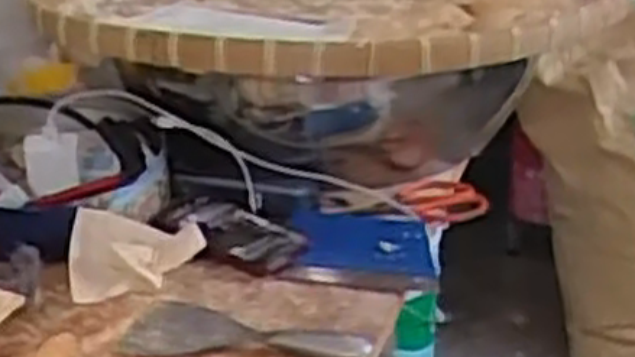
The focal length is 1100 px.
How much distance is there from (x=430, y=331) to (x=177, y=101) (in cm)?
68.3

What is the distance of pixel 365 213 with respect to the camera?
3.954 ft

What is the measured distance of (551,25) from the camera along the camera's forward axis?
3.514ft

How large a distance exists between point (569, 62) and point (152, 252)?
0.86 metres

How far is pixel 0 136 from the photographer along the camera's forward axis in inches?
51.62

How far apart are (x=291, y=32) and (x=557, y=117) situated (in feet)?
2.10

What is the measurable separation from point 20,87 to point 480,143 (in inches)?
22.79

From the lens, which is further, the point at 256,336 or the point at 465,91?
the point at 465,91

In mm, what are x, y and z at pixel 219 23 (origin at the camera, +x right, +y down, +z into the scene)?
(-119, -188, 1330)

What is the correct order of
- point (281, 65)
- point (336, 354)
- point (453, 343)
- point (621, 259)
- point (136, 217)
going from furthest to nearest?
point (453, 343) > point (621, 259) > point (136, 217) > point (281, 65) > point (336, 354)

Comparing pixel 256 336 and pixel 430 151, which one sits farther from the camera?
pixel 430 151

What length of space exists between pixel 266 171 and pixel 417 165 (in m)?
0.18

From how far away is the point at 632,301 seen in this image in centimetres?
177.4

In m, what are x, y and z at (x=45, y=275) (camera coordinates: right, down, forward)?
(-0.273, 0.097, 1.106)

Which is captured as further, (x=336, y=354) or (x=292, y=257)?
(x=292, y=257)

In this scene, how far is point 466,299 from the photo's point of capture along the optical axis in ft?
6.81

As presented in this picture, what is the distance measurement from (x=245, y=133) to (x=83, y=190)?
0.21 m

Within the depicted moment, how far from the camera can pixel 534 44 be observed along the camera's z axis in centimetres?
106.0

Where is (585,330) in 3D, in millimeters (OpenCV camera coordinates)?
(429, 243, 1792)

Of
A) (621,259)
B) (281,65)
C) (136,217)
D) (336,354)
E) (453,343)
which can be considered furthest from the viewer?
(453,343)

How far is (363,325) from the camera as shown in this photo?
0.97 metres

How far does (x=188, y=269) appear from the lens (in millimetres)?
1086

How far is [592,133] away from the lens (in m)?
1.76
